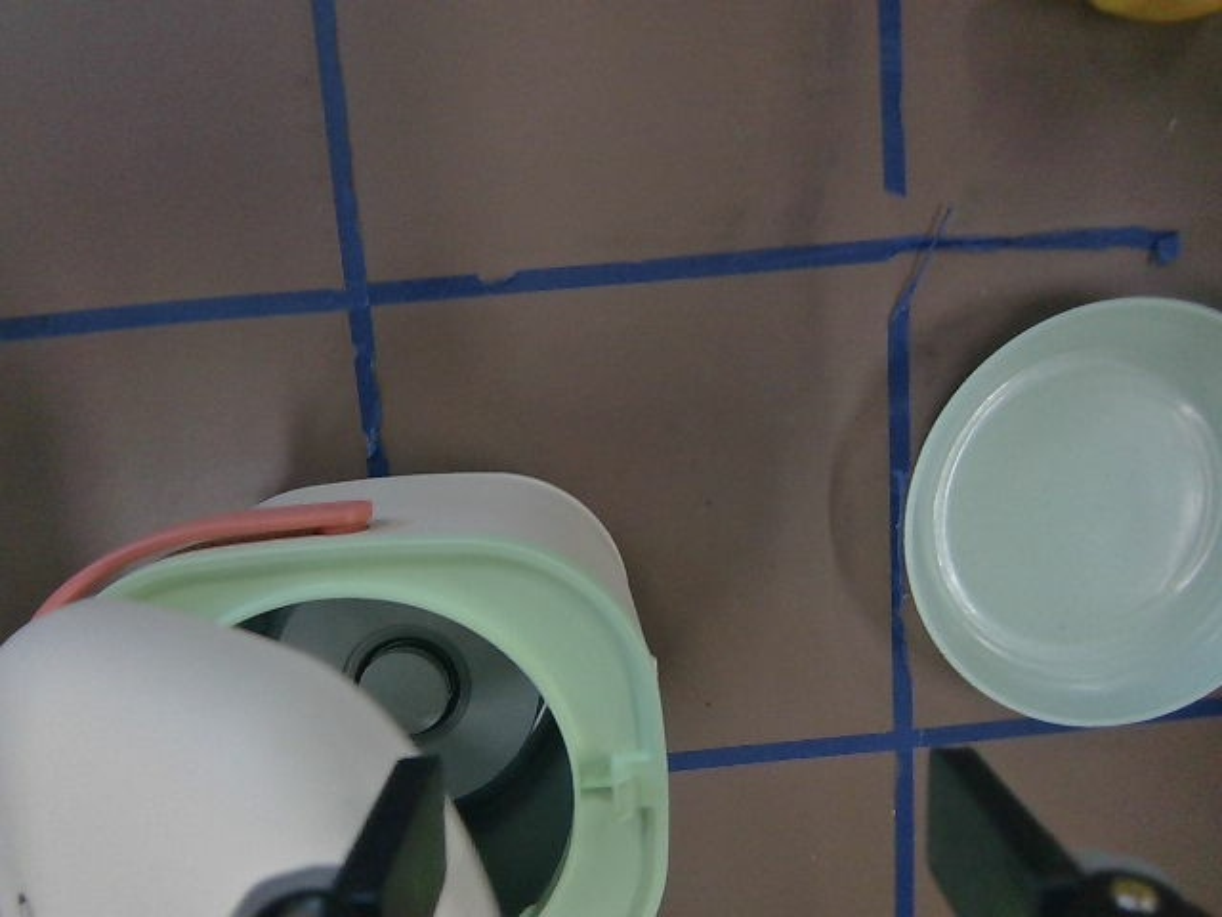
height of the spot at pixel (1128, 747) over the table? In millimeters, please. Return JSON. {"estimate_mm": 0}
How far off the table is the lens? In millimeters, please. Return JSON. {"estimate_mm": 404}
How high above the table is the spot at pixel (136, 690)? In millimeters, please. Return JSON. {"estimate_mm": 188}
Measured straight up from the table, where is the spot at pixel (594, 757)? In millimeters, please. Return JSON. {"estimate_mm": 158}
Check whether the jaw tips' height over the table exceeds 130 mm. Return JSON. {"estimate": true}
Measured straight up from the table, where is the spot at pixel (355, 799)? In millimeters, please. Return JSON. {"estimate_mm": 206}
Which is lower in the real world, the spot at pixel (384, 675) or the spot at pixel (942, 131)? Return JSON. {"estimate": "spot at pixel (942, 131)"}
